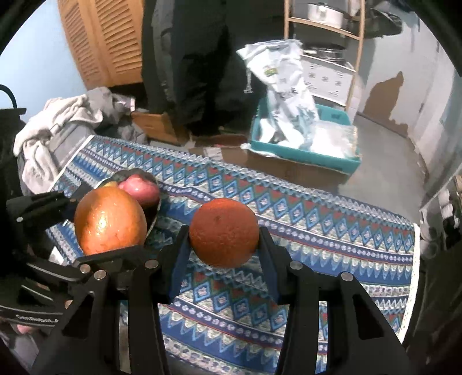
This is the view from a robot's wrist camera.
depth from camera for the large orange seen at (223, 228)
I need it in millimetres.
96 millimetres, roughly.
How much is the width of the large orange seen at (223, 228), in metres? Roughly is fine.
I'd put it at 0.04 metres.
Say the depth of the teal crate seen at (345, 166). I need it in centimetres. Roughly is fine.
The teal crate seen at (345, 166) sits about 44 centimetres away.
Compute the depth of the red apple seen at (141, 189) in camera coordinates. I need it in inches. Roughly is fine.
I'd estimate 12 inches.
